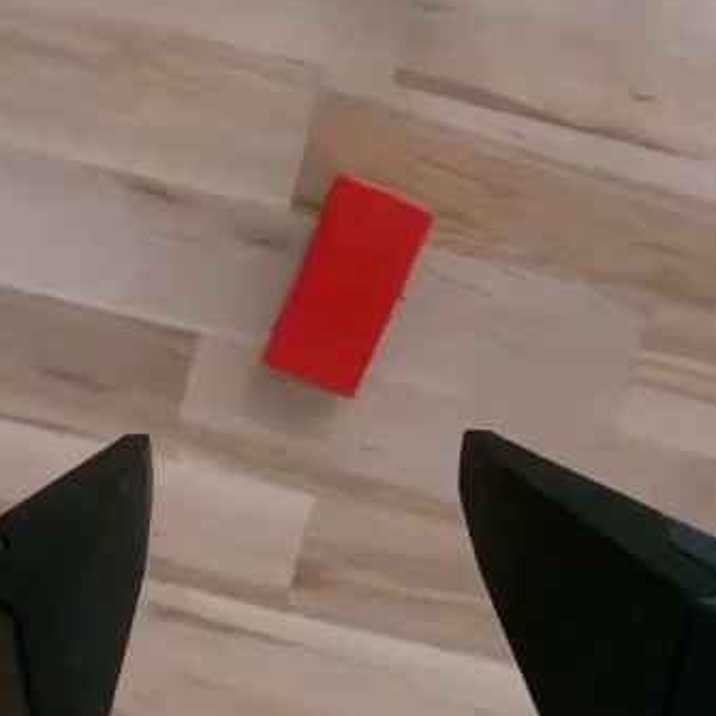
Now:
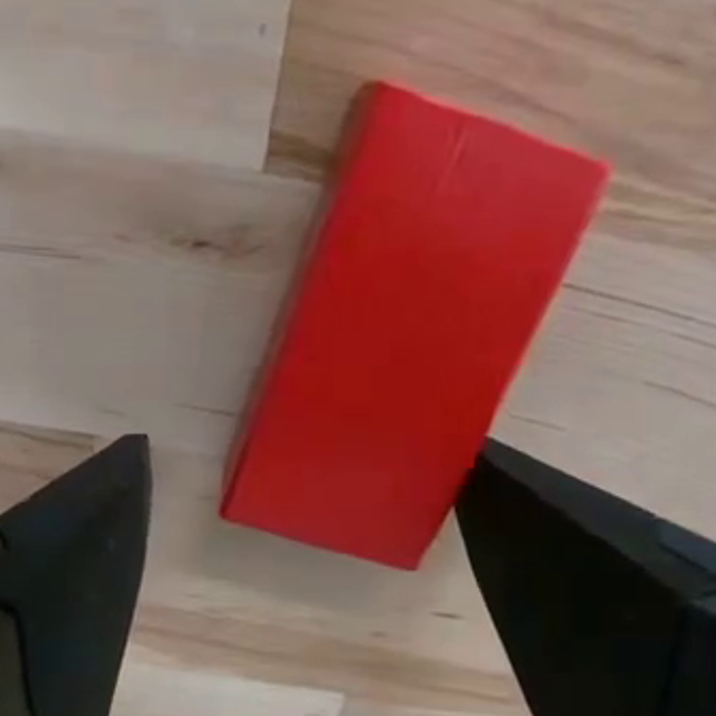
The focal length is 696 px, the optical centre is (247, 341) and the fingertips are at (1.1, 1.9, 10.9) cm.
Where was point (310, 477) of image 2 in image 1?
[304, 349]
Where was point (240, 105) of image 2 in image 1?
[281, 180]
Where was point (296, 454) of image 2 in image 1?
[298, 336]
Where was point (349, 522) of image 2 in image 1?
[322, 375]
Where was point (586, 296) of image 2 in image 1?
[438, 278]
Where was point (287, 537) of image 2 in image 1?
[295, 376]
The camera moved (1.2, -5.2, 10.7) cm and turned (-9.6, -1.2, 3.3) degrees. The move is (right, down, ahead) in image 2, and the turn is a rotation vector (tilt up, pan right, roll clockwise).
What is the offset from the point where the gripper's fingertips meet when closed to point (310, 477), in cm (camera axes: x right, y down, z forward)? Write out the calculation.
In image 1: (304, 349)
Lens distortion: small
With the camera's turn undone = (304, 349) rotated by (9.6, 1.2, -3.3) degrees = (317, 228)
Shift in y = 228 − 477 = -249 px
Pixels from centre = 228 − 341 = -113 px
Depth = (focal length × move down − pixels from centre × move ahead) ÷ shift = (696 × (-5.2) − (-113) × 10.7) ÷ (-249) = (-3619.2 − (-1209.1)) ÷ (-249) = -2410.1 ÷ (-249) = 9.7 cm
Right of the camera = (x − centre x) × depth ÷ focal length = (310 − 247) × 9.7 ÷ 696 = 0.9 cm
Down from the camera = (y − centre y) × depth ÷ focal length = (477 − 341) × 9.7 ÷ 696 = 1.9 cm
Offset = (right, down, depth) − fingertips = (0.9, 1.9, 9.7) − (1.1, 1.9, 10.9) = (-0.2, 0.0, -1.2) cm
Between the fingers? yes
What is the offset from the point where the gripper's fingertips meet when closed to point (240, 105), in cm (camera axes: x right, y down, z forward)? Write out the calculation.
In image 1: (281, 180)
Lens distortion: small
With the camera's turn undone = (281, 180) rotated by (9.6, 1.2, -3.3) degrees = (285, 48)
Shift in y = 48 − 105 = -57 px
Pixels from centre = 48 − 341 = -293 px
Depth = (focal length × move down − pixels from centre × move ahead) ÷ shift = (696 × (-5.2) − (-293) × 10.7) ÷ (-57) = (-3619.2 − (-3135.1)) ÷ (-57) = -484.1 ÷ (-57) = 8.5 cm
Right of the camera = (x − centre x) × depth ÷ focal length = (240 − 247) × 8.5 ÷ 696 = -0.1 cm
Down from the camera = (y − centre y) × depth ÷ focal length = (105 − 341) × 8.5 ÷ 696 = -2.9 cm
Offset = (right, down, depth) − fingertips = (-0.1, -2.9, 8.5) − (1.1, 1.9, 10.9) = (-1.2, -4.8, -2.4) cm
Between the fingers? no
